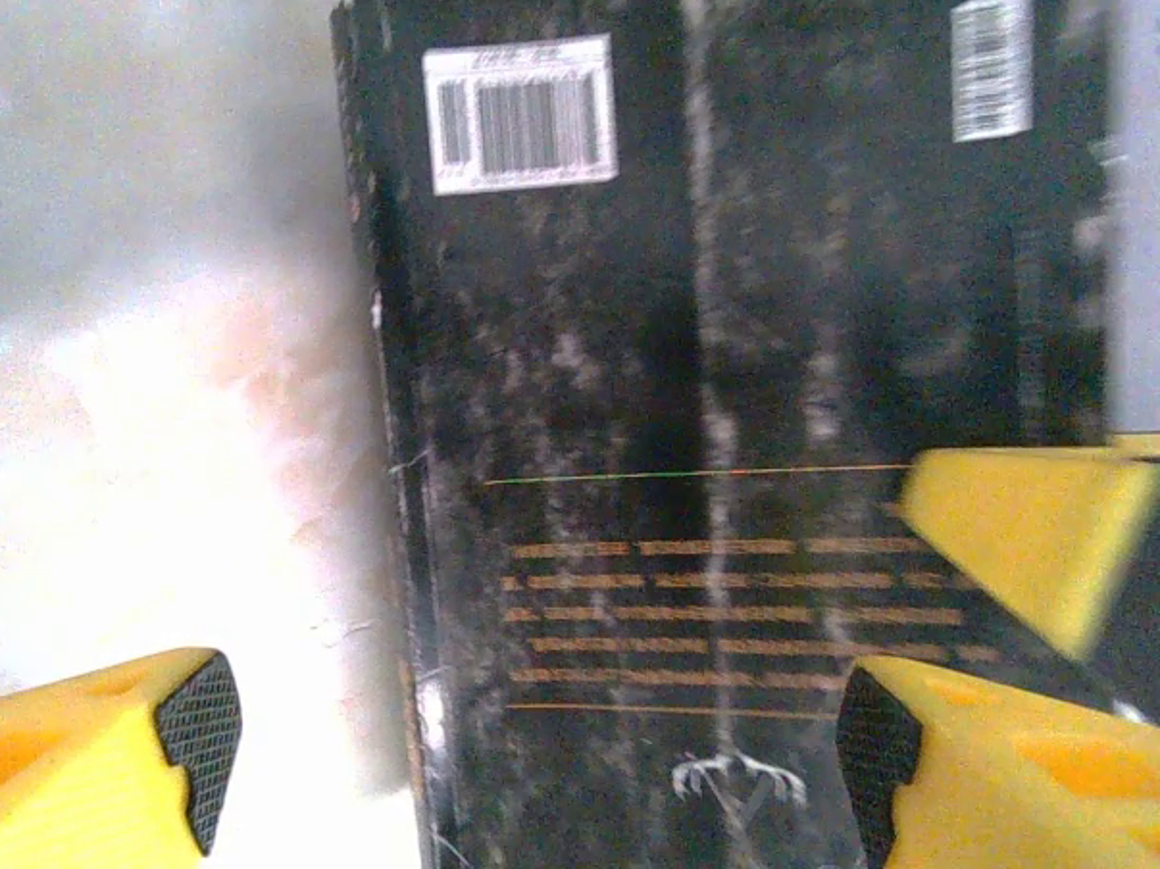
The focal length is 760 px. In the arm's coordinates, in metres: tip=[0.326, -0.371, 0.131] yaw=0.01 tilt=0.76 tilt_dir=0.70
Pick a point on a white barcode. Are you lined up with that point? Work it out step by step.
White barcode: pixel (991, 27)
Where the gripper would land if it went straight down: (263, 549)
Error right in the image ≈ 0.095 m
Error up in the image ≈ 0.107 m
Image right, in the arm's axes = (cos(yaw), sin(yaw)) = (cos(0.01), sin(0.01)) = (1.000, 0.010)
Image up, in the arm's axes = (-sin(yaw), cos(yaw)) = (-0.010, 1.000)
Move = error right × image right + error up × image up = 0.095 × (1.000, 0.010) + 0.107 × (-0.010, 1.000) = (0.094, 0.108) m
New position = tip + move = (0.326, -0.371) + (0.094, 0.108) = (0.420, -0.263) m
Length of the move = √(0.094² + 0.108²) = 0.143 m
Lined up (within 0.02 m)? 0.143 ≥ 0.02, so no
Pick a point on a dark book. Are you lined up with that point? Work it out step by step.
Dark book: pixel (733, 235)
Where the gripper would land if it went straight down: (263, 549)
Error right in the image ≈ 0.067 m
Error up in the image ≈ 0.070 m
Image right, in the arm's axes = (cos(yaw), sin(yaw)) = (cos(0.01), sin(0.01)) = (1.000, 0.010)
Image up, in the arm's axes = (-sin(yaw), cos(yaw)) = (-0.010, 1.000)
Move = error right × image right + error up × image up = 0.067 × (1.000, 0.010) + 0.070 × (-0.010, 1.000) = (0.066, 0.071) m
New position = tip + move = (0.326, -0.371) + (0.066, 0.071) = (0.392, -0.300) m
Length of the move = √(0.066² + 0.071²) = 0.097 m
Lined up (within 0.02 m)? 0.097 ≥ 0.02, so no
